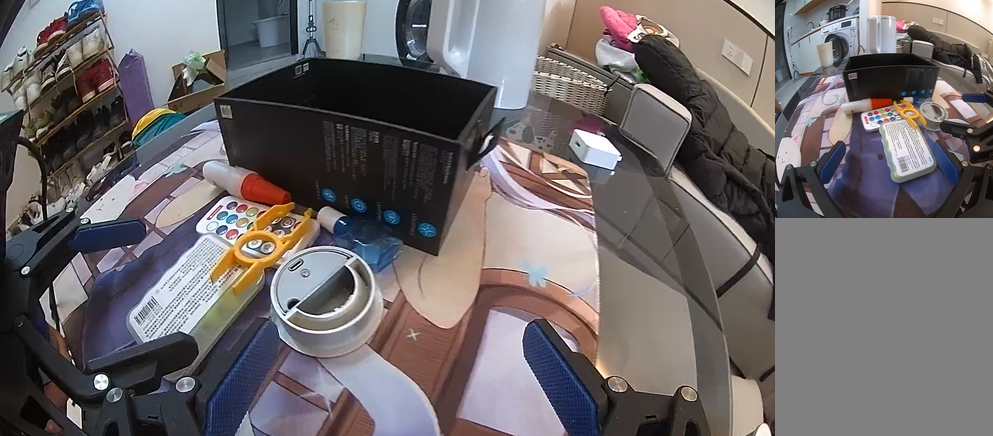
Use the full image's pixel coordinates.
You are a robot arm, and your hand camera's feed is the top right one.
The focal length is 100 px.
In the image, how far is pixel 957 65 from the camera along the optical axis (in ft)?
2.710

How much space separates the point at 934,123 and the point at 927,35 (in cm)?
115.4

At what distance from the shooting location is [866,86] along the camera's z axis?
6.40 inches

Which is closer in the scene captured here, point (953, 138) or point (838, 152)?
point (838, 152)

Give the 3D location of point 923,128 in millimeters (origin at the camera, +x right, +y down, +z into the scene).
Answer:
(61, 30, 149)

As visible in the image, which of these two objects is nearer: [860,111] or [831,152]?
[831,152]

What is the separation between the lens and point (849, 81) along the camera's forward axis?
15.0cm

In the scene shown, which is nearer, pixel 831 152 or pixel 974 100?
pixel 831 152

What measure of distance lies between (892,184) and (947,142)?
10.0cm

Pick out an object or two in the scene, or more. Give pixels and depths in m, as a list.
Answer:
- white label (906, 151): 0.105 m
- orange cap (880, 103): 0.173 m
- open black box (889, 79): 0.164 m
- paint palette (879, 117): 0.160 m

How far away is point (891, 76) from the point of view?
16.2 cm

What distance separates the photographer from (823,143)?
129mm

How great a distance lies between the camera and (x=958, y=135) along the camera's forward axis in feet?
0.318

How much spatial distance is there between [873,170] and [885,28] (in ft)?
1.516

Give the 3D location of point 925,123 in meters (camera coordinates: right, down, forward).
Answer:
(0.056, 0.019, 0.132)

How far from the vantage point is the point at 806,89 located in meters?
0.268

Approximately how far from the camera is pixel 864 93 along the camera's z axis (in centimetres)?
17.0
